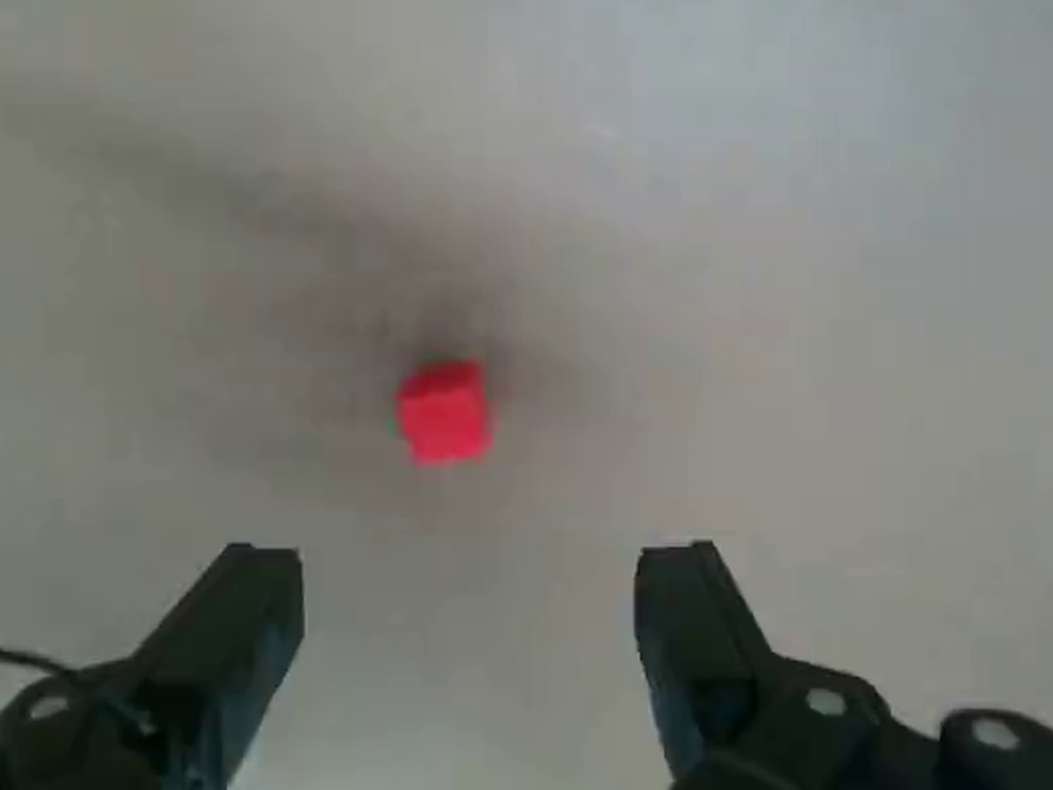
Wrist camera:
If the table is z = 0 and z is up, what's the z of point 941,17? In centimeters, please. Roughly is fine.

0 cm

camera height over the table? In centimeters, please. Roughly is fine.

36 cm

